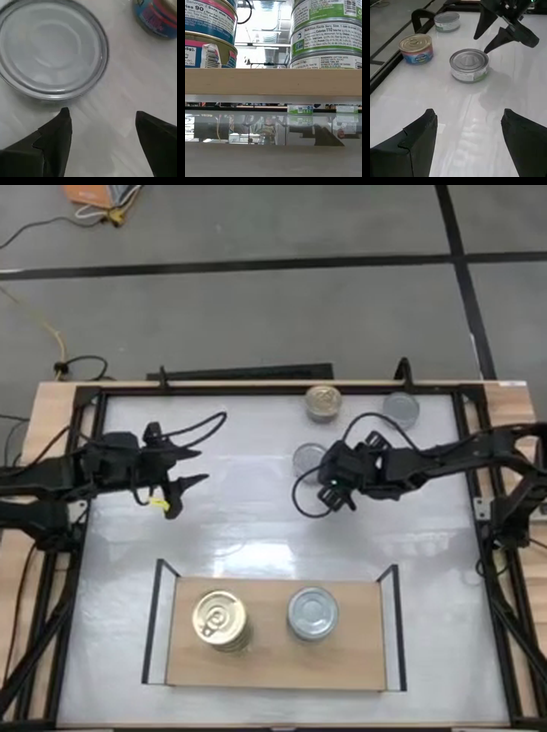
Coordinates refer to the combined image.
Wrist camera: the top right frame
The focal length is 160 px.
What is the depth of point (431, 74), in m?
0.385
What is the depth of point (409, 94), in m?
0.347
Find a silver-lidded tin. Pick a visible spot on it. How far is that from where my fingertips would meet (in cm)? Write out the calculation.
Where the fingertips would meet: at (468, 117), depth ~ 11.0 cm
Silver-lidded tin: at (468, 64), depth ~ 35.3 cm
Ahead = object depth - fingertip depth = 35.3 - 11.0 = 24.3 cm
Right of the fingertips ~ 2.2 cm
Down from the fingertips ~ -7.5 cm
Total distance = sqrt(ahead**2 + right**2 + down**2) = sqrt(24.3**2 + 2.2**2 + (-7.5)**2) = 25.5 cm
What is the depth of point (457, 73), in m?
0.349
